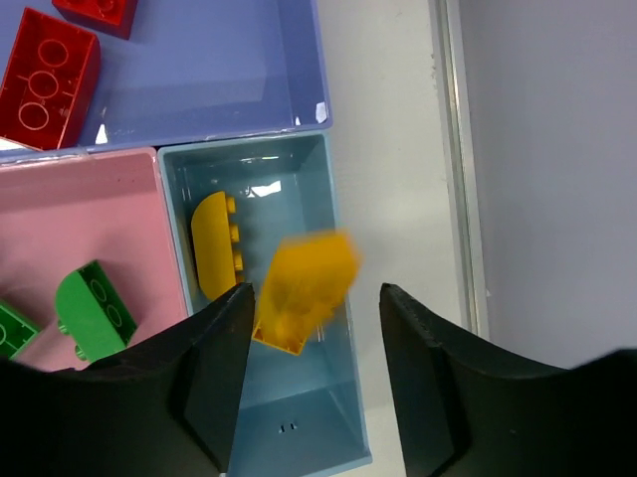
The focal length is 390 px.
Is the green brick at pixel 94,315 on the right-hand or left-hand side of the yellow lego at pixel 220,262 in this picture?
left
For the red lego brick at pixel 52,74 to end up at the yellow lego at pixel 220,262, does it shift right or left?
right
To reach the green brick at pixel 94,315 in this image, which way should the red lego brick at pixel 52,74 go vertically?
down
